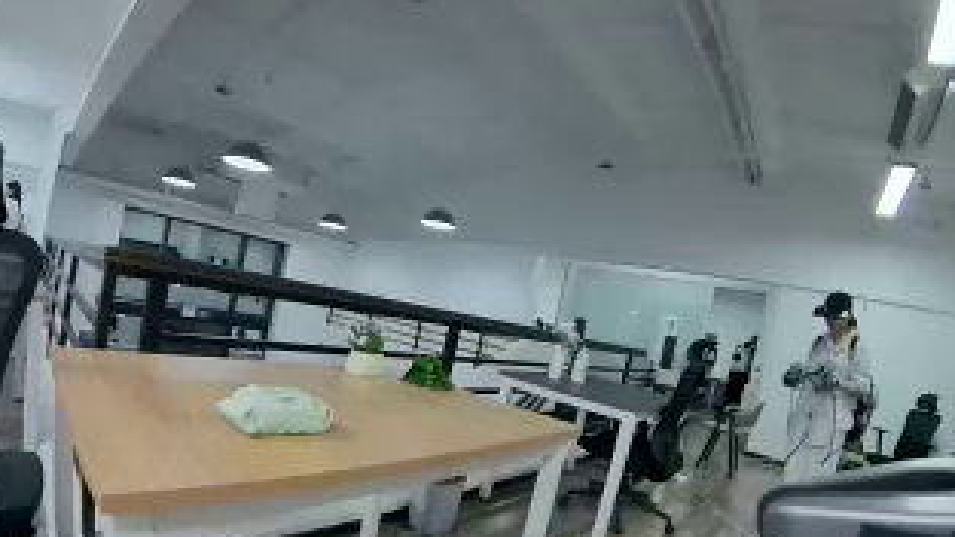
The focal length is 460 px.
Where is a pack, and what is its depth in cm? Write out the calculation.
Position in the image: (276, 416)
Endpoints: (218, 410), (331, 410)
Size in pixels = 331 - 218 = 113 px
True size ~ 19.2 cm
Distance from the camera = focal length * true size / size in pixels = 460 * 19.2 / 113 = 78.2 cm
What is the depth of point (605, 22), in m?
3.219
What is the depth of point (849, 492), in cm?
13.8
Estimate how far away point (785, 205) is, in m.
4.934
